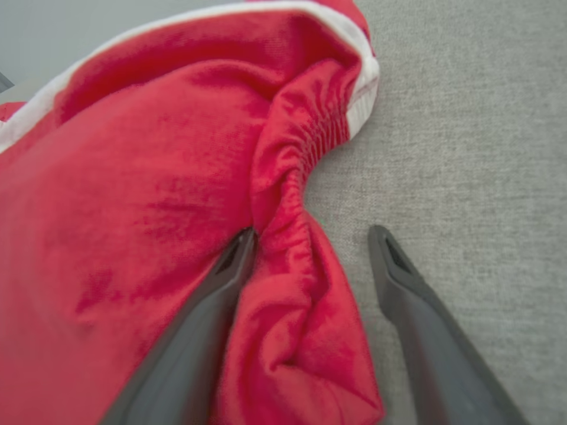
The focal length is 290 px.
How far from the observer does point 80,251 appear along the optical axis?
84 millimetres

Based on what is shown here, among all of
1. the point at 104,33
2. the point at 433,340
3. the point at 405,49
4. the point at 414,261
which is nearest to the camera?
the point at 433,340

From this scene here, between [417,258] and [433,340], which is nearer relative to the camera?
[433,340]

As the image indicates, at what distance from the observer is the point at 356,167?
10.8 cm

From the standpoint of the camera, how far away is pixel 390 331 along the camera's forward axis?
0.078m

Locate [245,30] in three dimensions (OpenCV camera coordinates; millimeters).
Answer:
(-12, -59, 94)

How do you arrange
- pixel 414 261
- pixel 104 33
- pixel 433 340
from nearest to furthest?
pixel 433 340
pixel 414 261
pixel 104 33

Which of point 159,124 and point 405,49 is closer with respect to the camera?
point 159,124

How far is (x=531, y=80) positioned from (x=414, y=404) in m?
0.121

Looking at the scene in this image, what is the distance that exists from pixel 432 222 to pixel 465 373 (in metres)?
0.044

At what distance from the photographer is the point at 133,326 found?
8.1 cm

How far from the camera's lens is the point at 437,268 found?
0.265 feet

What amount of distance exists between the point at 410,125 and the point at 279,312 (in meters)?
0.086

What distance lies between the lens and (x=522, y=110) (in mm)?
97

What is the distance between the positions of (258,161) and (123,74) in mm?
64

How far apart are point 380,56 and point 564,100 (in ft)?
0.258

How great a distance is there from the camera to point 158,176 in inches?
3.48

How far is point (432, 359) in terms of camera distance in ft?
0.201

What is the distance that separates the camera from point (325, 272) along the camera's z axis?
0.083 m

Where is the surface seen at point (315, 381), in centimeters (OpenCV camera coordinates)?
(0.8, 4.0, 6.8)

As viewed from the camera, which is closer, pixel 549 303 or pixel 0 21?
pixel 549 303

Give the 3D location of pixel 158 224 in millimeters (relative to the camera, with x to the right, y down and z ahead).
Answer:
(-36, 3, 88)
